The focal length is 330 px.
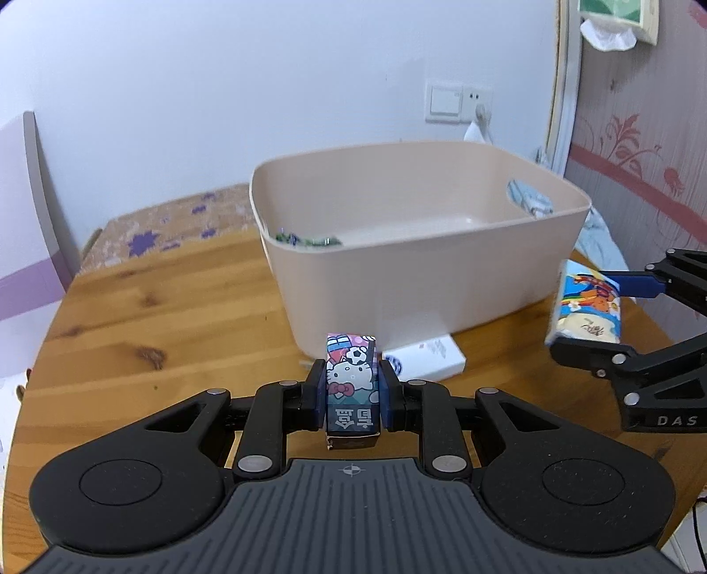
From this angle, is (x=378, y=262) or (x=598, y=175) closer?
(x=378, y=262)

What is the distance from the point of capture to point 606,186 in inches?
23.77

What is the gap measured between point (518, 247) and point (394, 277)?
10.0 centimetres

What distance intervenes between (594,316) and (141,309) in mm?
421

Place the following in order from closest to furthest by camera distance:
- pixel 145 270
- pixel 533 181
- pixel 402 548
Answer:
pixel 402 548
pixel 533 181
pixel 145 270

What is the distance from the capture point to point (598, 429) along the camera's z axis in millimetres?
194

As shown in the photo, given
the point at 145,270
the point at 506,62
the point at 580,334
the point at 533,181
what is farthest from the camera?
the point at 506,62

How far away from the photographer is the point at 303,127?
56.2cm

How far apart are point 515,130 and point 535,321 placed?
62.5 centimetres

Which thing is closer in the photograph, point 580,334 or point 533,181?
point 580,334

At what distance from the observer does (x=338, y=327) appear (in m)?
0.22

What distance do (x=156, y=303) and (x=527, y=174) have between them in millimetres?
453

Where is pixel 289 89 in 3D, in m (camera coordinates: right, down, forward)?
(-0.114, -0.360, 0.509)

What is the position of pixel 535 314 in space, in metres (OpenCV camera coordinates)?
(0.187, 0.026, 0.299)

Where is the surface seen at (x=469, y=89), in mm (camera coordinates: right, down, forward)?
(254, -434, 590)

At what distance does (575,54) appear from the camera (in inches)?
20.39

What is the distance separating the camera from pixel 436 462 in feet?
0.20

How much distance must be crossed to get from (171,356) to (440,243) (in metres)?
0.25

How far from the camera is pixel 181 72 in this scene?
42.2cm

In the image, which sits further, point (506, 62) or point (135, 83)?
point (506, 62)

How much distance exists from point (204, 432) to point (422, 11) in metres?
0.72

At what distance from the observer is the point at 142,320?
30.8 centimetres

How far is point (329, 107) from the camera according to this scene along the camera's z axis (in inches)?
21.71
